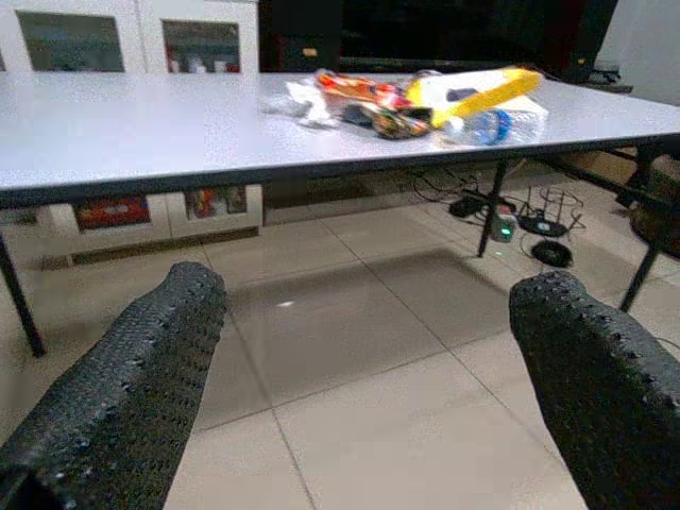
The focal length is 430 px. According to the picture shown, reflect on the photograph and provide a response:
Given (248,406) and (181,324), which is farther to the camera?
(248,406)

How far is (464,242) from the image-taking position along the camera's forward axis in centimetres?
176.0

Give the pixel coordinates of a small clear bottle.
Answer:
(482, 124)

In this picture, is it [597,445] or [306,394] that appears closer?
[597,445]

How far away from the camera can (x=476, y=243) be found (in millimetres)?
1759

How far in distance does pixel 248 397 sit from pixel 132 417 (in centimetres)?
104.7

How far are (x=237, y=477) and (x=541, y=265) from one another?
4.360ft

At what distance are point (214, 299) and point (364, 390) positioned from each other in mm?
1045

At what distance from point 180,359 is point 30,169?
45.3cm

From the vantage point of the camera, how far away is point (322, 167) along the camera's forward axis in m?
0.512

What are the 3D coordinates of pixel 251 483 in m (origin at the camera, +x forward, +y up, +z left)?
(0.859, -0.469, 0.171)

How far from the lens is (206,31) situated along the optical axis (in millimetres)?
1290

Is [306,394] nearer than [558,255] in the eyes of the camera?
Yes

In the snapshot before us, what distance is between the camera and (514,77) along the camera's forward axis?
70.6 centimetres

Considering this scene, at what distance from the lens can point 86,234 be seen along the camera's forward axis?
1.386m

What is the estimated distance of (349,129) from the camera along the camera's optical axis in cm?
64.7

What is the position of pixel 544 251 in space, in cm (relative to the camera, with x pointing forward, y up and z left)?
(169.7, -0.7, -82.1)

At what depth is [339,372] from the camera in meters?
1.126
